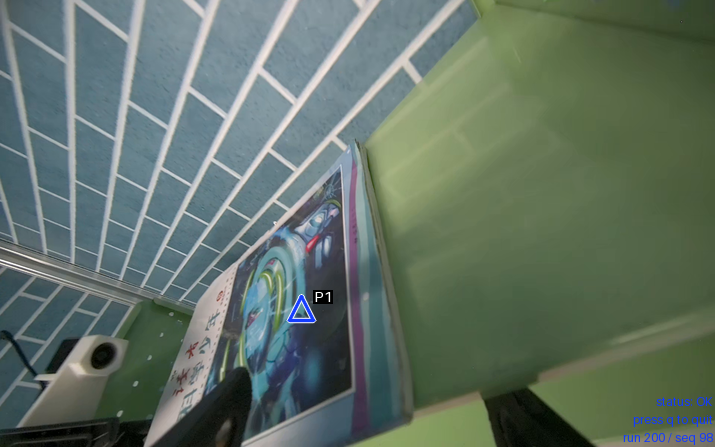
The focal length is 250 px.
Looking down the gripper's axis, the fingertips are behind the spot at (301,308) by fifty-seven millimetres.
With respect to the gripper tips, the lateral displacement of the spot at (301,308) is thirty-eight millimetres to the left.
